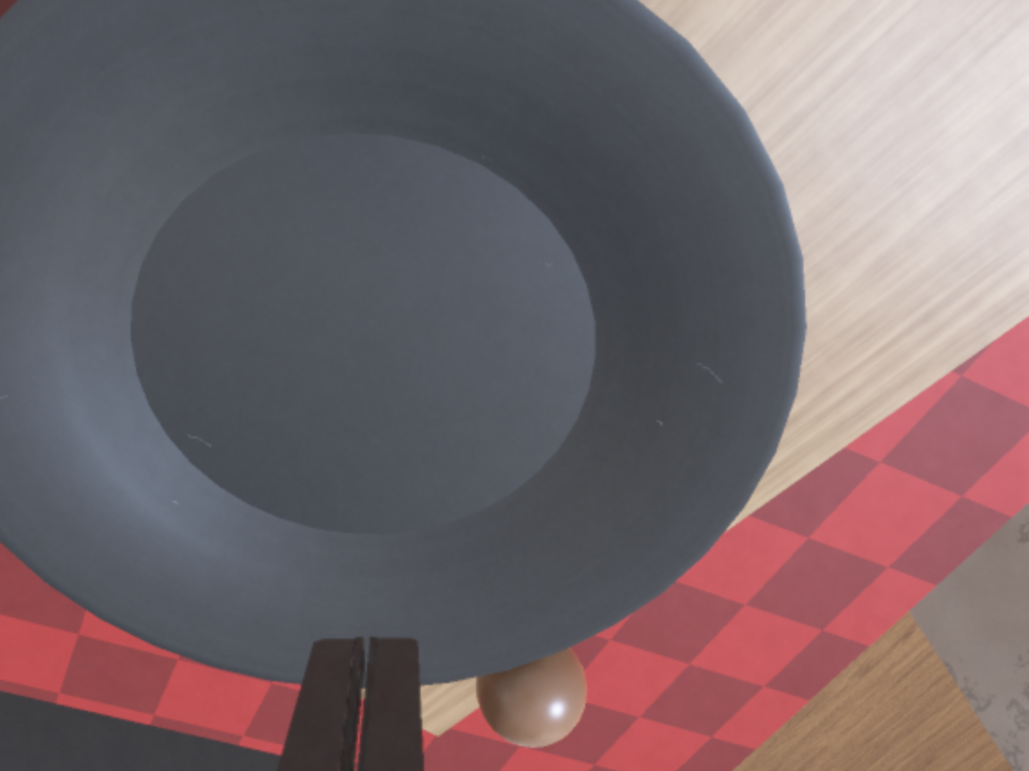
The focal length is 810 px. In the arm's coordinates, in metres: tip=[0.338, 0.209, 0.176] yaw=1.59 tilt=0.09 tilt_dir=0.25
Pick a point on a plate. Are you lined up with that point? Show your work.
Plate: at (346, 306)
Spot straight below the gripper: (390, 290)
Offset right in the image ≈ -0.010 m
Offset up in the image ≈ -0.005 m
Image right, in the arm's axes = (cos(yaw), sin(yaw)) = (cos(1.59), sin(1.59)) = (-0.019, 1.000)
Image up, in the arm's axes = (-sin(yaw), cos(yaw)) = (-1.000, -0.019)
Move = offset right · image right + offset up · image up = -0.010 · (-0.019, 1.000) + (-0.005) · (-1.000, -0.019) = (0.005, -0.010) m
New position = tip + move = (0.338, 0.209) + (0.005, -0.010) = (0.343, 0.199) m
Distance to move = √(0.005² + (-0.010)²) = 0.011 m
Lined up (within 0.02 m)? 0.011 < 0.02, so yes
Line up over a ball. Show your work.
Ball: at (534, 700)
Spot straight below the gripper: (390, 290)
Offset right in the image ≈ 0.037 m
Offset up in the image ≈ -0.119 m
Image right, in the arm's axes = (cos(yaw), sin(yaw)) = (cos(1.59), sin(1.59)) = (-0.019, 1.000)
Image up, in the arm's axes = (-sin(yaw), cos(yaw)) = (-1.000, -0.019)
Move = offset right · image right + offset up · image up = 0.037 · (-0.019, 1.000) + (-0.119) · (-1.000, -0.019) = (0.118, 0.039) m
New position = tip + move = (0.338, 0.209) + (0.118, 0.039) = (0.456, 0.248) m
Distance to move = √(0.118² + 0.039²) = 0.124 m
Lined up to begin with (within 0.02 m)? 0.124 ≥ 0.02, so no
